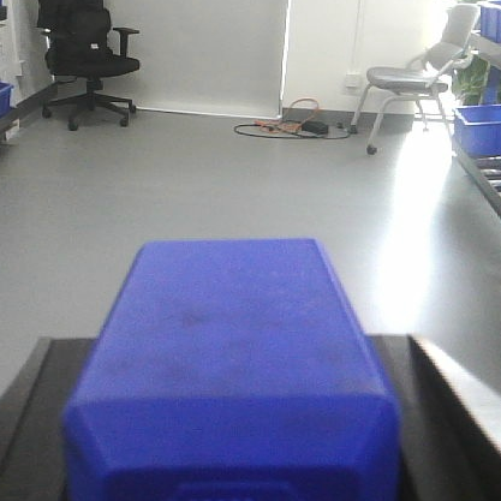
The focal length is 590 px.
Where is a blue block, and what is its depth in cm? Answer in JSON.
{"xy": [231, 294], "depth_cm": 10.0}
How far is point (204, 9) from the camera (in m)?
3.72
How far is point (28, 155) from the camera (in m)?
3.19
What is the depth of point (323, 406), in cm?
7.2
